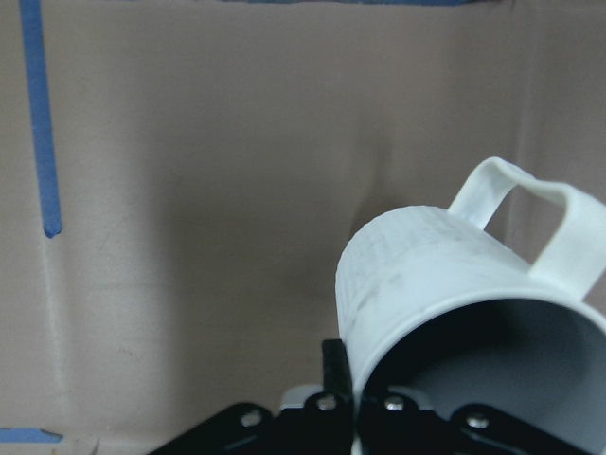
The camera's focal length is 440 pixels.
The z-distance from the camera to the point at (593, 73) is 22.8cm.
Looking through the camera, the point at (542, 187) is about 20.7cm away.
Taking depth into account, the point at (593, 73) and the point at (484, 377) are 16.5cm apart.
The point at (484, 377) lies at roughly 18.7cm from the camera.
